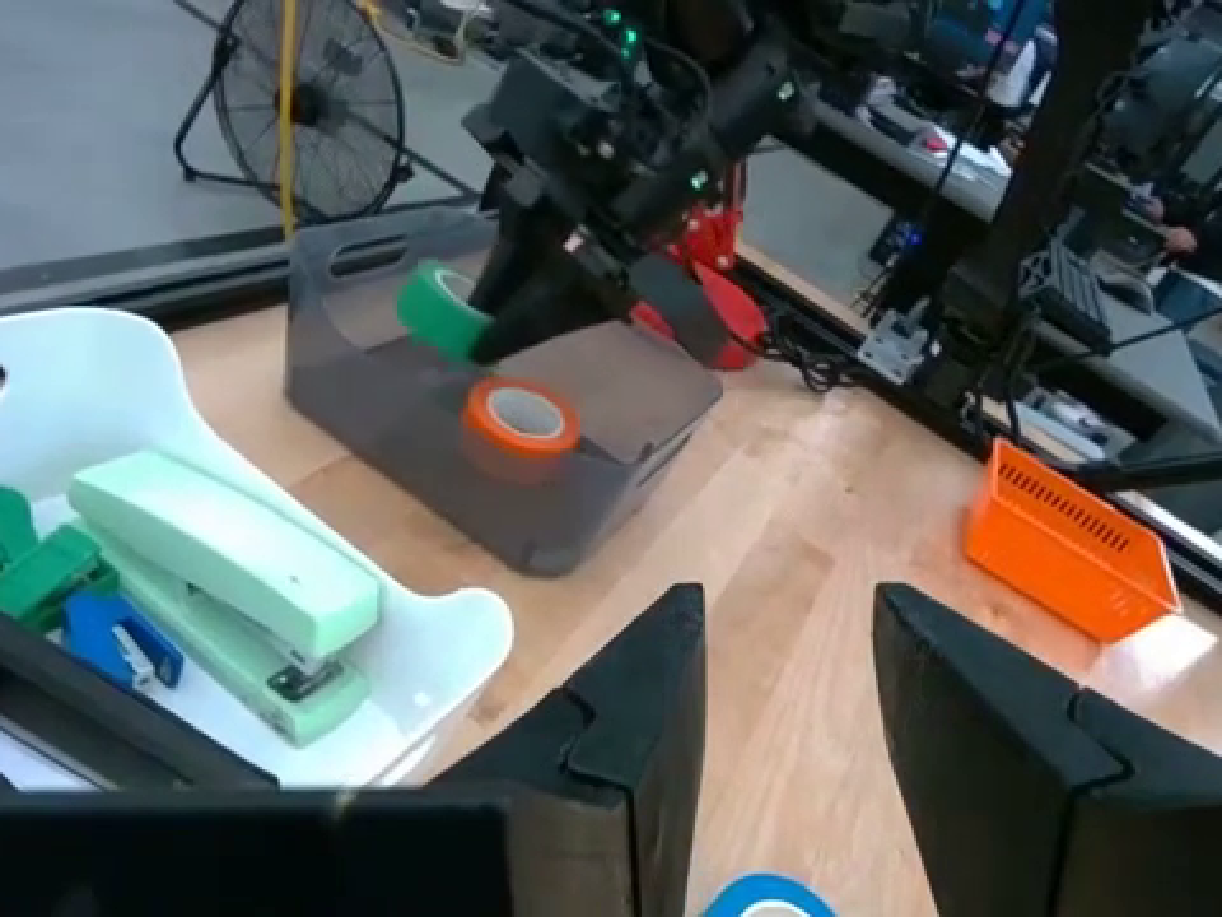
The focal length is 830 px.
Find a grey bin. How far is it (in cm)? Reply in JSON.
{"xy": [372, 383], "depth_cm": 37.6}
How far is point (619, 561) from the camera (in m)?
0.426
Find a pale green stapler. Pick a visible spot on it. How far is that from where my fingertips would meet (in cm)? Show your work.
Where the fingertips would meet: at (785, 610), depth ≈ 11.0 cm
Pale green stapler: at (253, 594), depth ≈ 26.1 cm
Ahead = object depth - fingertip depth = 26.1 - 11.0 = 15.1 cm
Right of the fingertips ≈ -15.5 cm
Down from the fingertips ≈ 2.2 cm
Total distance = sqrt(ahead^2 + right^2 + down^2) = sqrt(15.1^2 + (-15.5)^2 + 2.2^2) = 21.8 cm
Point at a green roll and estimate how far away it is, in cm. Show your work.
Pixel: (439, 319)
Opposite edges: (403, 286), (480, 332)
Size in the image = sqrt((480 - 403)^2 + (332 - 286)^2) = 90 px
Real size ≈ 4.1 cm
Distance from the camera = focal length * real size / size in the image = 830 * 4.1 / 90 = 37.8 cm
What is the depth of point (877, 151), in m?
1.002
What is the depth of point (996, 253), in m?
0.671
